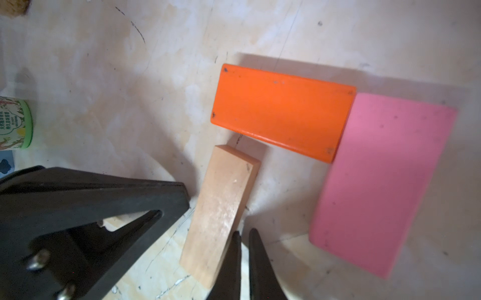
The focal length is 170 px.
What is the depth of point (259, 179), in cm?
9.4
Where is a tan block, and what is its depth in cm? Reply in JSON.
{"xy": [223, 207], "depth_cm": 8.9}
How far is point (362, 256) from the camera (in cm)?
6.4
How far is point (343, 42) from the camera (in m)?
0.075
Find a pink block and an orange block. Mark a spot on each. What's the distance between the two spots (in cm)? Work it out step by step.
Pink block: at (377, 181), depth ~ 6.1 cm
Orange block: at (282, 111), depth ~ 7.3 cm
Offset in the image plane ~ 4.0 cm
Depth offset = 7.3 - 6.1 = 1.2 cm
Total distance = sqrt(offset in the image plane**2 + depth offset**2) = sqrt(4.0**2 + 1.2**2) = 4.2 cm
